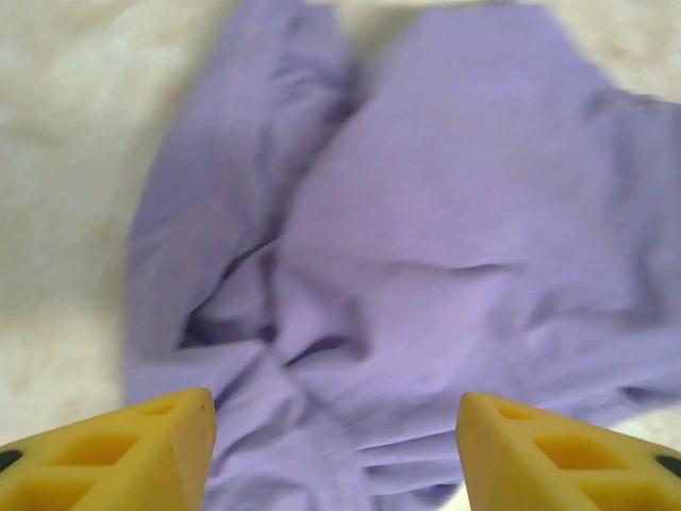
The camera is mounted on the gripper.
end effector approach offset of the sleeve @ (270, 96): 15.9cm.
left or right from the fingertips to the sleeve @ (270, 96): Left.
